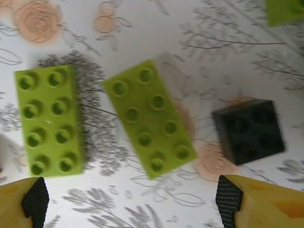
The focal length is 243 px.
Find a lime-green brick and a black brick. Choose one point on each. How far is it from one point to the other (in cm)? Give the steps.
Lime-green brick: pixel (48, 121), depth ≈ 13.6 cm
Black brick: pixel (249, 131), depth ≈ 13.8 cm
Offset across the image ≈ 11.4 cm
Depth offset = 13.8 - 13.6 = 0.2 cm
Straight-line distance = √(offset across the image² + depth offset²) = √(11.4² + 0.2²) = 11.4 cm
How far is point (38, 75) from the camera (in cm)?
13.5
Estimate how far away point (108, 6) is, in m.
0.154
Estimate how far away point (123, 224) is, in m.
0.159
